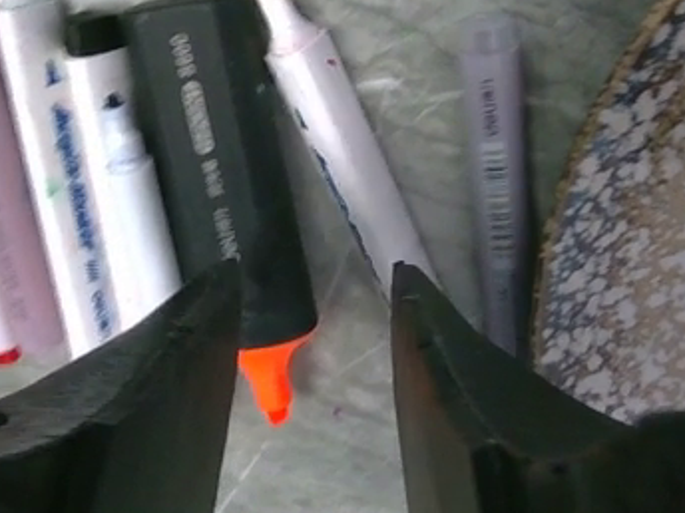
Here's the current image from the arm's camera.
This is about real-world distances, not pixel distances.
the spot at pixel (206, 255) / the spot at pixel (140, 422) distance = 7.8 centimetres.
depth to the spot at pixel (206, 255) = 16.0 centimetres.
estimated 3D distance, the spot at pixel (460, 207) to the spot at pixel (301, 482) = 9.0 centimetres.
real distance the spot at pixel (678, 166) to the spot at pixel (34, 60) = 12.5 centimetres.
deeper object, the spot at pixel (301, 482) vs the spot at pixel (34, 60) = The spot at pixel (301, 482).
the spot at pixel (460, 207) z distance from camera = 16.8 centimetres.
